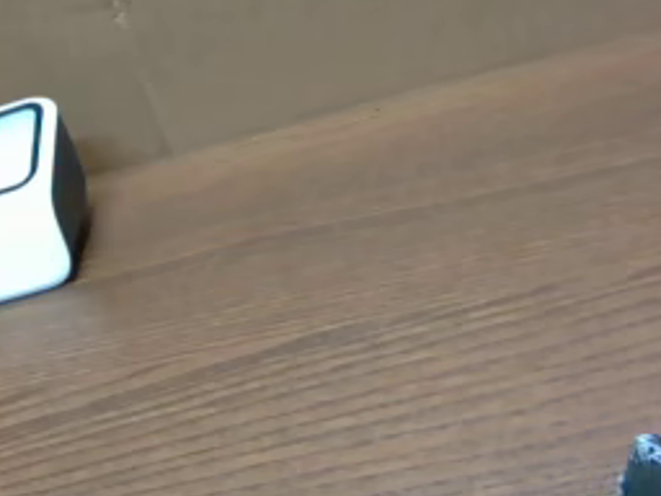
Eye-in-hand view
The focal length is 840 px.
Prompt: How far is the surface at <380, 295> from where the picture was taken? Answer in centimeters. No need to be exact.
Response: It's roughly 43 centimeters from the lens.

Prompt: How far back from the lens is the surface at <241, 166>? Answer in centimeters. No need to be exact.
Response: Depth: 59 centimeters.

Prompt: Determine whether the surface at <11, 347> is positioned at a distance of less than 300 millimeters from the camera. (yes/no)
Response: no

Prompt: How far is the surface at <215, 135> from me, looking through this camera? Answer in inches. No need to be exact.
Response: Close to 25 inches.

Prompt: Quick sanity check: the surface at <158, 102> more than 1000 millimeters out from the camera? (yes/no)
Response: no

